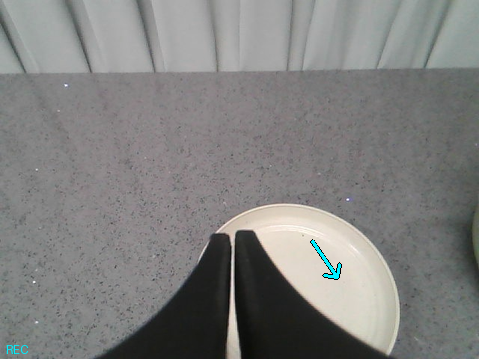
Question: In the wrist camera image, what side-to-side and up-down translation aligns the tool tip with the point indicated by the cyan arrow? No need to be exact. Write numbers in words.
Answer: Right eleven centimetres and down eighteen centimetres.

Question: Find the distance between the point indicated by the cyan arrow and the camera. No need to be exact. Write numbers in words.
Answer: Thirty-eight centimetres.

